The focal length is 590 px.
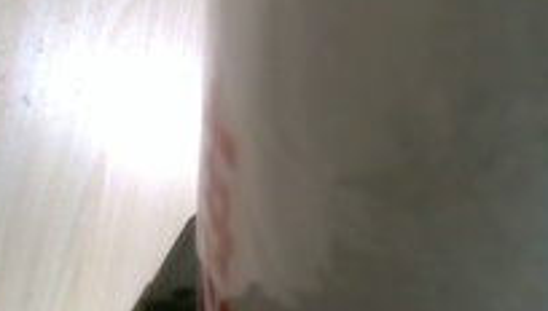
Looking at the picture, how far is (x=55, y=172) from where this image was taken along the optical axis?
9.64 inches

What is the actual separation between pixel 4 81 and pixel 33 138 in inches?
1.07

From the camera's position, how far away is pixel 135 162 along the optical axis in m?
0.307

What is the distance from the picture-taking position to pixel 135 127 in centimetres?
30.1

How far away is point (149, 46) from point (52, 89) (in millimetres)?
76

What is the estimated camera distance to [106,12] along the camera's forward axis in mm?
258

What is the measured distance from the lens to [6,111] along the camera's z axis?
0.694ft

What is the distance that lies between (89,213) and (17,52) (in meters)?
0.089

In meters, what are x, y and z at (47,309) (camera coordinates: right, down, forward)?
(-0.098, 0.067, 0.254)

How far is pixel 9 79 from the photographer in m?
0.211

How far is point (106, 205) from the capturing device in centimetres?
28.8

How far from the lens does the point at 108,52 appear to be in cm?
26.7

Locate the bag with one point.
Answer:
(530,207)

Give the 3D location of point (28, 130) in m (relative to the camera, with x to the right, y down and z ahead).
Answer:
(-0.090, -0.009, 0.224)
